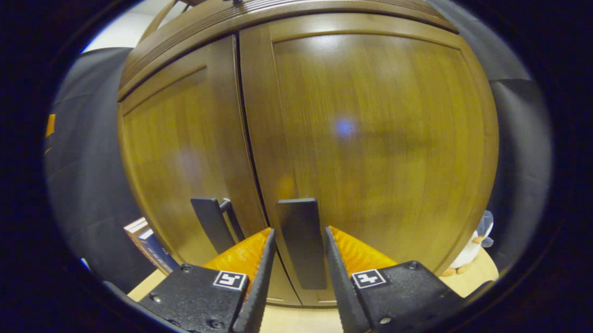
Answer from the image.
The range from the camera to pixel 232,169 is 149 millimeters.
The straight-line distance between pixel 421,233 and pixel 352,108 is 176 millimeters.
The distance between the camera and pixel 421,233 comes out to 145 millimeters.
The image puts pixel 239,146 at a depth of 141 millimeters.
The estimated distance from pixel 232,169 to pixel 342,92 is 121 millimeters.
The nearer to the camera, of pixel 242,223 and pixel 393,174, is pixel 393,174.
